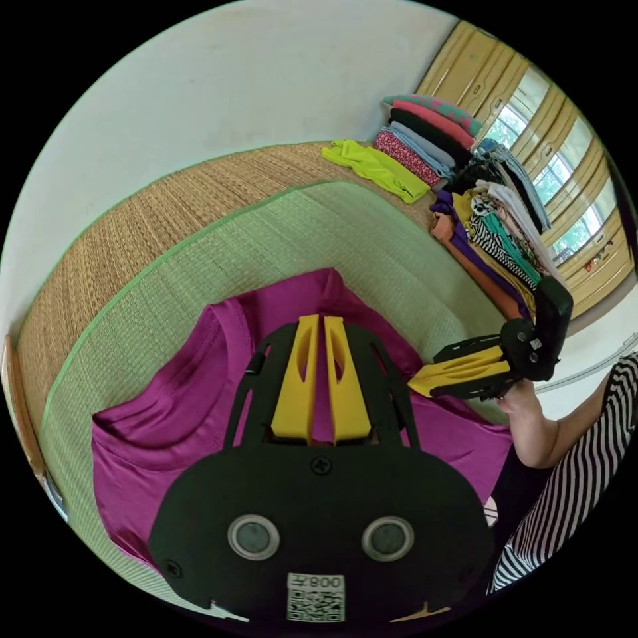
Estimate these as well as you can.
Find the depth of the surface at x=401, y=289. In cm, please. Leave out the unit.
33.1

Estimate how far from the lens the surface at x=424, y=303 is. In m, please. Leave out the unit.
0.334

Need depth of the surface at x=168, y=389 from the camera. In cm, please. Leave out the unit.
16.2

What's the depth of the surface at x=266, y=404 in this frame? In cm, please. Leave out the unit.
7.0

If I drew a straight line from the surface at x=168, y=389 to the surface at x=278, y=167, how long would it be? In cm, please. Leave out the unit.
59.2

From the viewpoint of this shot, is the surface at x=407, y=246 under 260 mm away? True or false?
false

